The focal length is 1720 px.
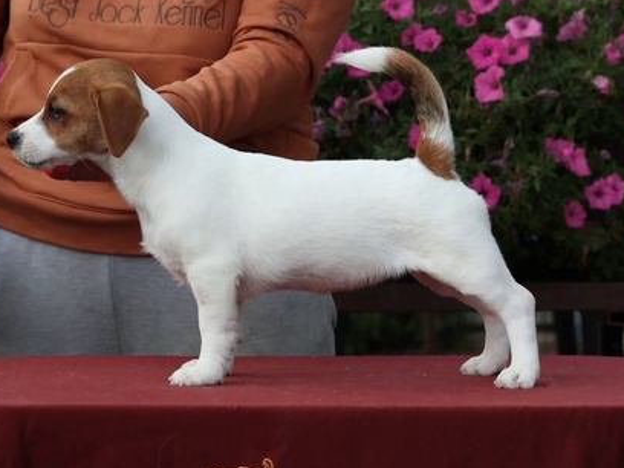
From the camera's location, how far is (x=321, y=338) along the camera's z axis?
9.48 feet

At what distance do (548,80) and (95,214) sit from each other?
1.54m

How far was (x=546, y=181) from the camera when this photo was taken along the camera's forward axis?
3912mm

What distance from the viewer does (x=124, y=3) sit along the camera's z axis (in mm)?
2718

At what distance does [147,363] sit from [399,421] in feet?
1.86

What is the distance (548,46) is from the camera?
13.4 feet

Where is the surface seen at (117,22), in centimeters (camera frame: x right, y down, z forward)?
(-31, -33, 271)

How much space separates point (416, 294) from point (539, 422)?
1.75 meters

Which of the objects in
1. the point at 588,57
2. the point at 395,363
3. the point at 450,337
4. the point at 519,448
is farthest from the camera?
the point at 450,337

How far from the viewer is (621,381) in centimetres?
236

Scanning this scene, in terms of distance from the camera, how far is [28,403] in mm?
2132

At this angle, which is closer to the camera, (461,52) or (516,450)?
(516,450)

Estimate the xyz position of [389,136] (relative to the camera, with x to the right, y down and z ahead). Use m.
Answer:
(0.18, -0.22, 3.97)

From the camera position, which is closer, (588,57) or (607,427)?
(607,427)

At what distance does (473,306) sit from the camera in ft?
7.85

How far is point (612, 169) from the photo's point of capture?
4.01 m

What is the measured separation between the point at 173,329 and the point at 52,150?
568 mm

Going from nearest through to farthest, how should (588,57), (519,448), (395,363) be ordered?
(519,448) < (395,363) < (588,57)

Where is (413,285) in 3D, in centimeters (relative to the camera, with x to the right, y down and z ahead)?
(23, 12, 387)

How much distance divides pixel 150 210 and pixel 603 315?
2115mm

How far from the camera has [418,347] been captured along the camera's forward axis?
869 centimetres

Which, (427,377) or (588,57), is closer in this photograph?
(427,377)

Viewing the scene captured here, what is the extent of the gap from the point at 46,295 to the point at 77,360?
0.20m
